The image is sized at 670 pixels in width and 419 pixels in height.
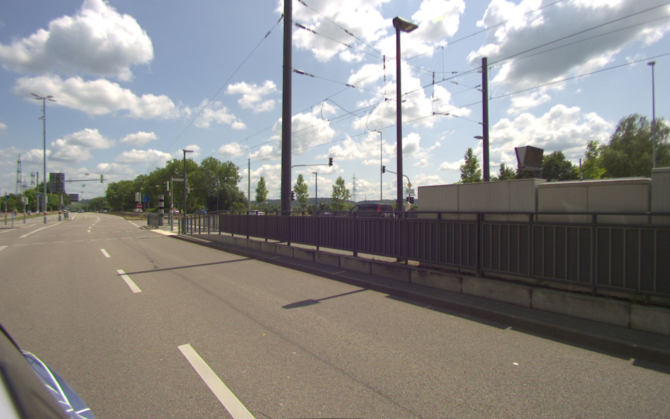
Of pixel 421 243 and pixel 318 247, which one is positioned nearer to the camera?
pixel 421 243

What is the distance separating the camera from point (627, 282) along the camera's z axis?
374 centimetres

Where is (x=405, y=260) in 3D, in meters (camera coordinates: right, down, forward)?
(1.35, 0.90, 6.24)

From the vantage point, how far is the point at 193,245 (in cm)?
1478

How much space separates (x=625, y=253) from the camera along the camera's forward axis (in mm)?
3823

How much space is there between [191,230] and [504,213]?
52.0 ft

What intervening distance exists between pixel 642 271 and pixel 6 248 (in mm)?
20695

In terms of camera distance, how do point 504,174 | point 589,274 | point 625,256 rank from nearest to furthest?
point 625,256 < point 589,274 < point 504,174

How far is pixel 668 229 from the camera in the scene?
353 centimetres

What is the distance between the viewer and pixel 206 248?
13568 millimetres

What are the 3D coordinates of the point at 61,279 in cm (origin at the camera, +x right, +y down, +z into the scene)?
(-591, 152, 767)

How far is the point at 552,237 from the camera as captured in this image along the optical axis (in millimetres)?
4403

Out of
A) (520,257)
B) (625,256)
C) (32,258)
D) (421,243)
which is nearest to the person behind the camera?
(625,256)

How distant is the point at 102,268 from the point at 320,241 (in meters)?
5.88

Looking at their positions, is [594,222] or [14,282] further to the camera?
[14,282]

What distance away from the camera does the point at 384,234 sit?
6701 millimetres

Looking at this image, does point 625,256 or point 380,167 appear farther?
point 380,167

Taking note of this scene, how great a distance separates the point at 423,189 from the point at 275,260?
471 cm

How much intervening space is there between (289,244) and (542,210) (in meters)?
7.23

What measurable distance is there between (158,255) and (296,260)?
18.4ft

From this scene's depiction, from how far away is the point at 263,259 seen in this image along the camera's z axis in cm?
953

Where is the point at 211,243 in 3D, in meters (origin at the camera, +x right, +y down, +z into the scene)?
(-4.76, 1.38, 14.08)

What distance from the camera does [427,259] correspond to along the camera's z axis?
5.98 metres
